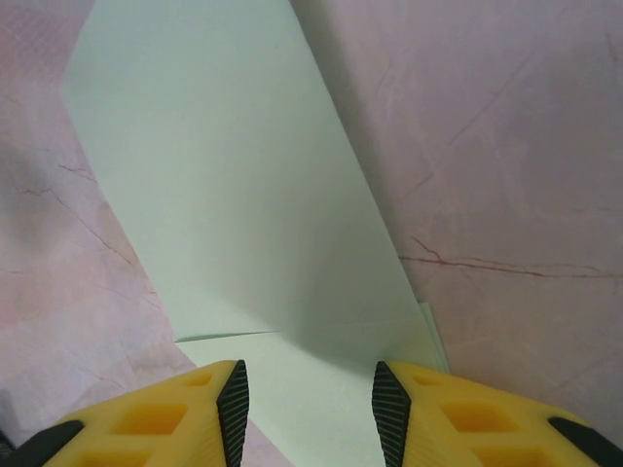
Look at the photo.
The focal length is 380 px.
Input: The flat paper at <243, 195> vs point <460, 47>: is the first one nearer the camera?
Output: no
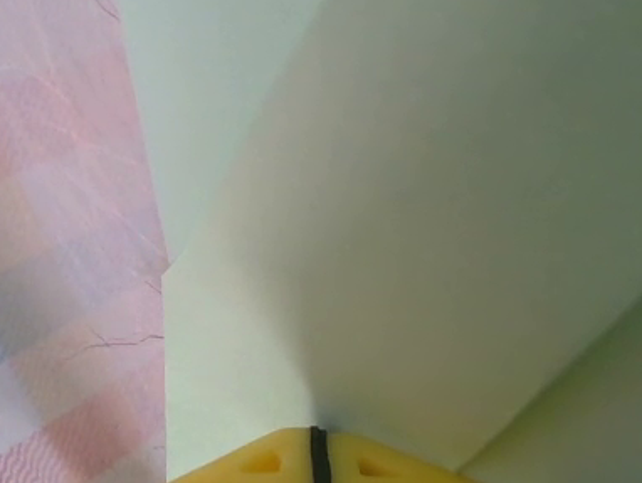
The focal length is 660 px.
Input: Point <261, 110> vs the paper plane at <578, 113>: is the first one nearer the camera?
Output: no
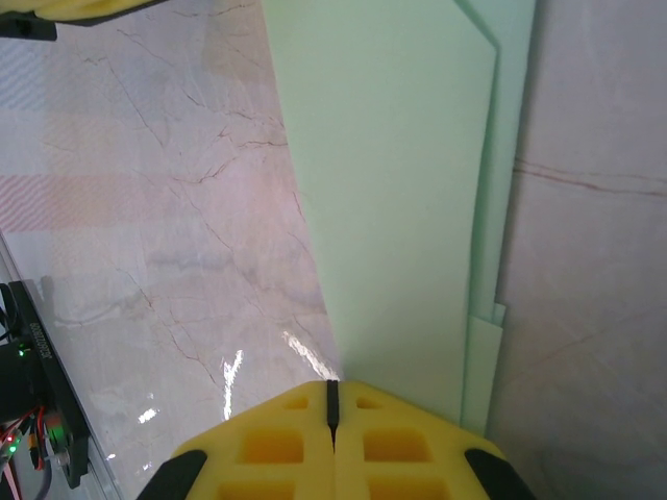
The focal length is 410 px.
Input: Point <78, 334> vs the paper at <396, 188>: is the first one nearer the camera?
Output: no
